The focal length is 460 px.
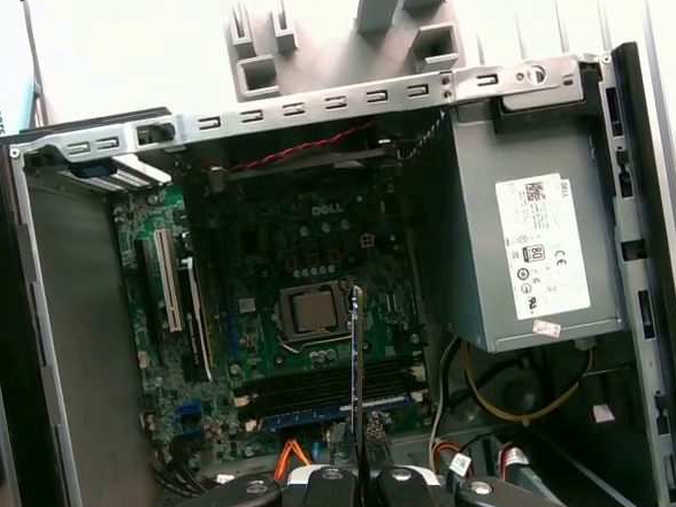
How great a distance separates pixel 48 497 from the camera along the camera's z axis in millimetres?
229

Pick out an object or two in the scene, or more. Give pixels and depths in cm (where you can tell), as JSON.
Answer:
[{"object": "processor socket", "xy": [313, 312], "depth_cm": 38.5}, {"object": "ram", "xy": [355, 363]}, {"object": "grey power supply", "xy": [525, 237], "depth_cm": 25.6}]

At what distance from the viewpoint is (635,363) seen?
25.9 cm

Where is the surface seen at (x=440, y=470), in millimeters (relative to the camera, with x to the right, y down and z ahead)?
(84, 178, 369)

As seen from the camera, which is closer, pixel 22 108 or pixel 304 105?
pixel 304 105

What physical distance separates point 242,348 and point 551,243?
0.255 m

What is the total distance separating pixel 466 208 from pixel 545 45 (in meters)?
0.257

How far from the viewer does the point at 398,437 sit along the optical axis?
0.397 meters

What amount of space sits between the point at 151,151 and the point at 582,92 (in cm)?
23.3

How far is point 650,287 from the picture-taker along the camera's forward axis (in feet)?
0.813

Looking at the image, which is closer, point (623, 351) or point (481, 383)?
point (623, 351)

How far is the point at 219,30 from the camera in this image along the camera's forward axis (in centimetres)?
40.6

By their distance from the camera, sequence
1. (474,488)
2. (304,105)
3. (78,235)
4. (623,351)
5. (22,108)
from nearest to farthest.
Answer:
(474,488), (304,105), (623,351), (78,235), (22,108)

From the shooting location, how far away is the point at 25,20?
1.223ft

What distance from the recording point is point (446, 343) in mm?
405

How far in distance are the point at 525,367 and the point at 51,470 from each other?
1.195ft

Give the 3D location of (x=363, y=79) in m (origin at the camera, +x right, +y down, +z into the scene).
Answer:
(0.023, -0.153, 0.405)

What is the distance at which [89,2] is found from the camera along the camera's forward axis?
1.318ft
